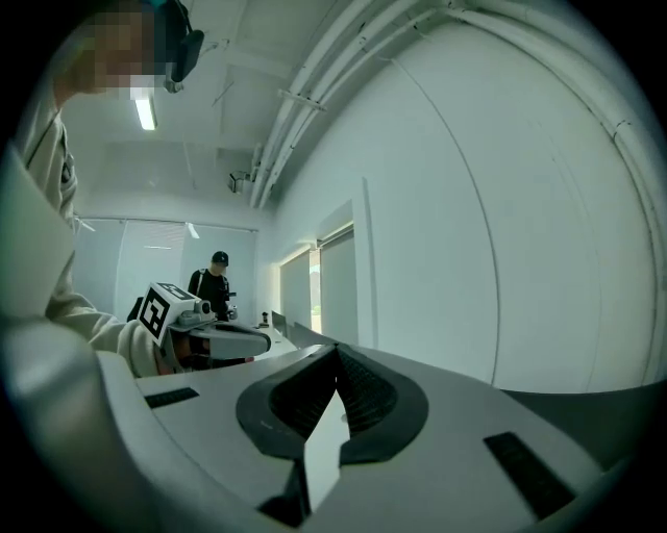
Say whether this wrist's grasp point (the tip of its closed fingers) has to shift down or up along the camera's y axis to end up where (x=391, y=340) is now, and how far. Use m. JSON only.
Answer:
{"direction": "down", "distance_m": 0.249}

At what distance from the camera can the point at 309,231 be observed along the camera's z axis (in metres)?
1.35

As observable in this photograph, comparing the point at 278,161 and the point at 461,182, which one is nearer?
the point at 461,182

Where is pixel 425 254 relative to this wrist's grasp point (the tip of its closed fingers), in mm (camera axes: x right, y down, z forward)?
(328, -105, 413)

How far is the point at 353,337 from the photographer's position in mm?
1048

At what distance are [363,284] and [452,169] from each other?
59.6cm

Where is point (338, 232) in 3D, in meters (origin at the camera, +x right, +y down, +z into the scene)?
(0.018, -0.292, 1.245)

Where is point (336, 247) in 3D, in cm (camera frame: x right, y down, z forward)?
(0.1, -18.0, 129.3)

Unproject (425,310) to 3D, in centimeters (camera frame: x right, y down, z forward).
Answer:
(31.7, 14.8, 50.6)

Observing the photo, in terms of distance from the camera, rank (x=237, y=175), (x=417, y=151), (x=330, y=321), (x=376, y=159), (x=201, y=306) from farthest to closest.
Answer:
(x=237, y=175), (x=330, y=321), (x=376, y=159), (x=417, y=151), (x=201, y=306)

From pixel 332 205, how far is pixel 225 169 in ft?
8.81

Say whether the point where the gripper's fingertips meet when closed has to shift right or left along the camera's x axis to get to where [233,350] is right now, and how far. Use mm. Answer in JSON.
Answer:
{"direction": "left", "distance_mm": 122}

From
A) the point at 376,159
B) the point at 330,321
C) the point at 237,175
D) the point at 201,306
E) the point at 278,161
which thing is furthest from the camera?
the point at 237,175

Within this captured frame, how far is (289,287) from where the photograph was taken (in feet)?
6.93

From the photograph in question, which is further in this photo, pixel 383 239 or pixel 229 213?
pixel 229 213

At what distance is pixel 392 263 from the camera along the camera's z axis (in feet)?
2.09

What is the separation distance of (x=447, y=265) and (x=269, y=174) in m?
2.27

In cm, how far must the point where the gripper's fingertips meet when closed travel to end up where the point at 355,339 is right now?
102.6

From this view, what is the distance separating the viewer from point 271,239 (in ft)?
8.64

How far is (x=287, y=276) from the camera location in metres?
2.23

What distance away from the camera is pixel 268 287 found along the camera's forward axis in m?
2.50

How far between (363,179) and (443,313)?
745 mm

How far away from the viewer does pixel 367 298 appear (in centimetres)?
70.5

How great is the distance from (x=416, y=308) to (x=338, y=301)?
2.466 ft

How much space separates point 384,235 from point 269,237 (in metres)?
2.42

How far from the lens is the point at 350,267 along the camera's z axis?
112.3cm

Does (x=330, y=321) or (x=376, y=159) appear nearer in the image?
(x=376, y=159)
